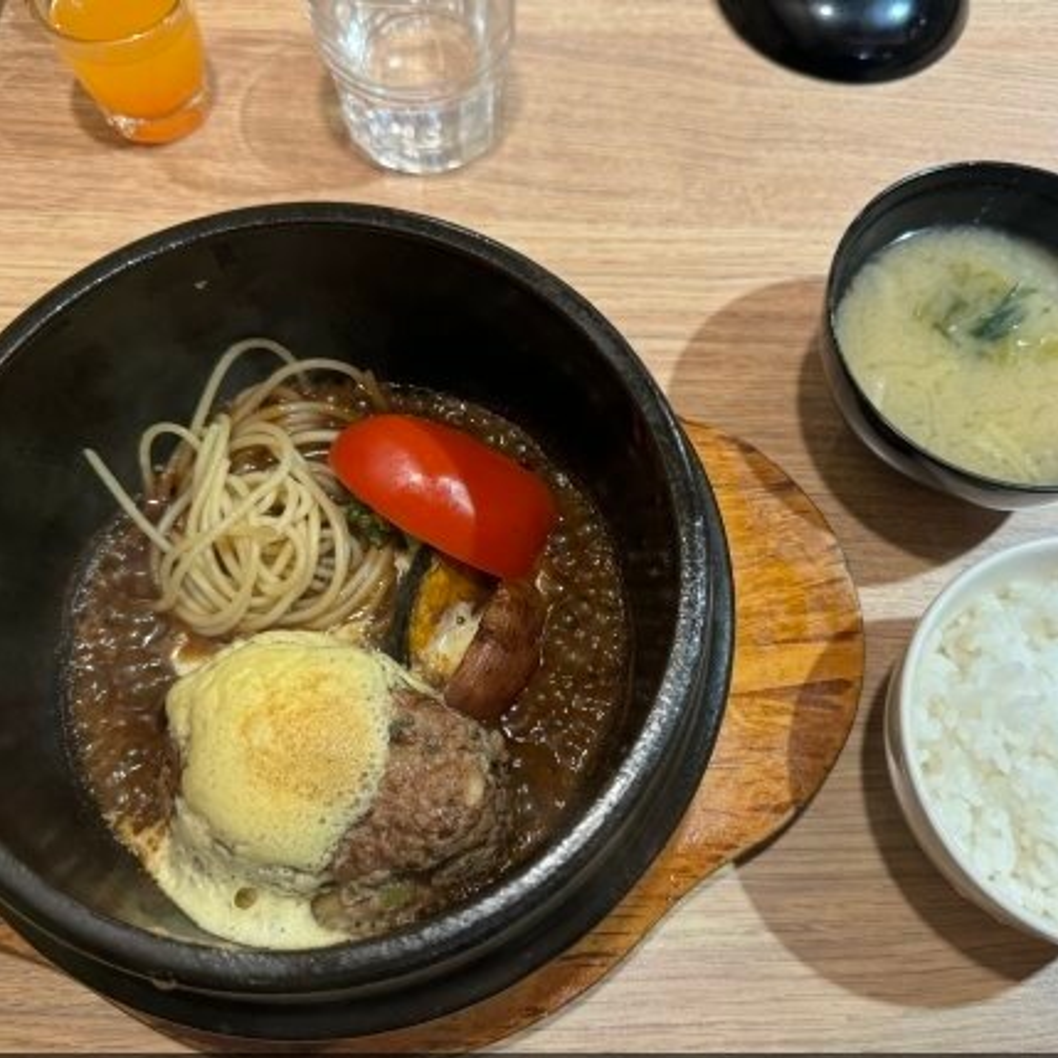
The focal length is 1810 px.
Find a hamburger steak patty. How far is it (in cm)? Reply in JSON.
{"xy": [422, 820], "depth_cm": 43.2}
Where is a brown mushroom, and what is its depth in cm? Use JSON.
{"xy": [499, 654], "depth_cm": 47.3}
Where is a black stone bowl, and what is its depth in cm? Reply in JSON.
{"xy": [45, 516], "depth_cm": 48.5}
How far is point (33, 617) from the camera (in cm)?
48.2
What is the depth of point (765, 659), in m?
0.487
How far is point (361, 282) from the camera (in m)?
0.489
